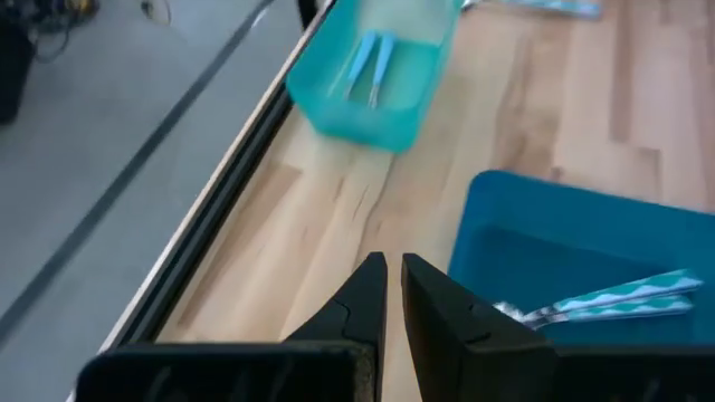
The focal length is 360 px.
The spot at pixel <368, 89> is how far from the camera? 0.396 meters.
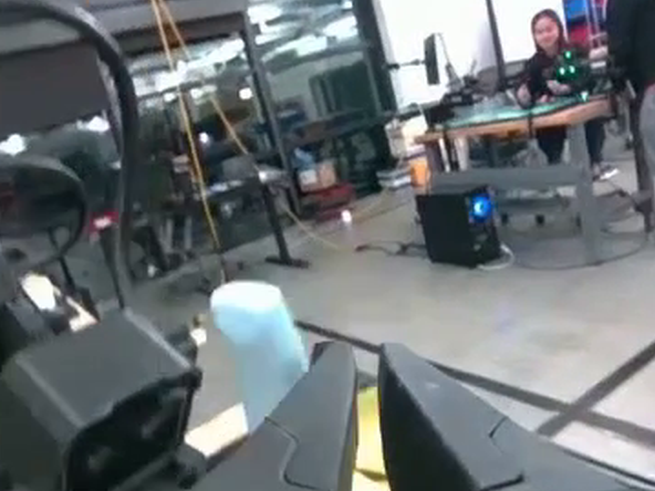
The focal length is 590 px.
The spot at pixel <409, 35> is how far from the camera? 5.125 meters.
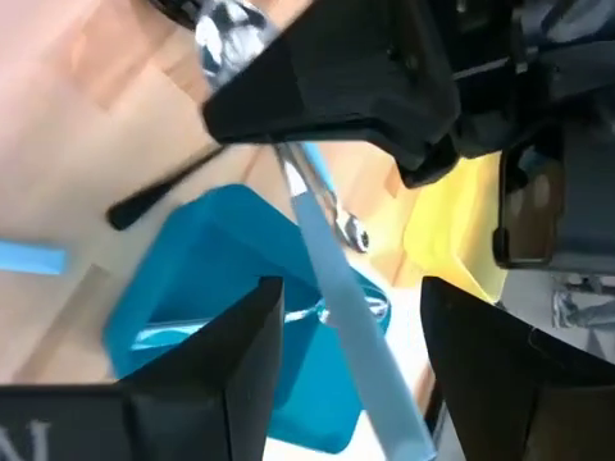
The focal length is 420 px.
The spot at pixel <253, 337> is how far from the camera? 0.072 meters.
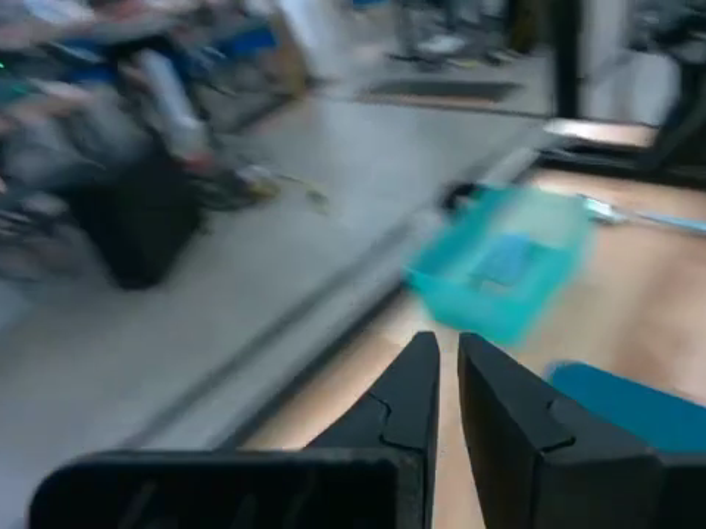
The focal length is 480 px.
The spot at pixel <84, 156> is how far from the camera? 2.433 meters.
